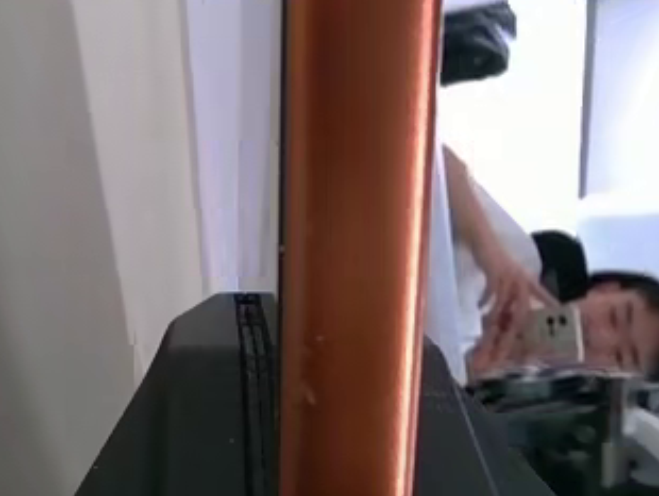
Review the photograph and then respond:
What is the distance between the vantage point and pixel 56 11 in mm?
142

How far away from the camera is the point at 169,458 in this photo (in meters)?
0.067

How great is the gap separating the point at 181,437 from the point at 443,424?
23 millimetres

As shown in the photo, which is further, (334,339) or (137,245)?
(137,245)

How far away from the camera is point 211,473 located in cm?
6.6

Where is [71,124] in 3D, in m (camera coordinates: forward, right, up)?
(0.143, -0.045, 0.022)

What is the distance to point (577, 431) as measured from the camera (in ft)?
0.875

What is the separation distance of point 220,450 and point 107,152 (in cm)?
9.9

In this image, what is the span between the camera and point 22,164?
0.416ft

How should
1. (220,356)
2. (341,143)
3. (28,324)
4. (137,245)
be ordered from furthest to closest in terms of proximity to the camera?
(137,245)
(28,324)
(220,356)
(341,143)

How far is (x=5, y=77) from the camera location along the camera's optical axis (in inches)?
4.94

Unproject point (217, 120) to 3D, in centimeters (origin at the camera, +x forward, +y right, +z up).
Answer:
(21.3, -2.9, 3.2)

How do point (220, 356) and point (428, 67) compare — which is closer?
point (428, 67)

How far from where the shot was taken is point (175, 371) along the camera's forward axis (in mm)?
77

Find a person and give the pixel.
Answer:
(621, 324)

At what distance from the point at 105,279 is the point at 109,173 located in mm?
21

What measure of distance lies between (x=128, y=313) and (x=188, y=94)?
67 mm

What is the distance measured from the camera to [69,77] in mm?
144
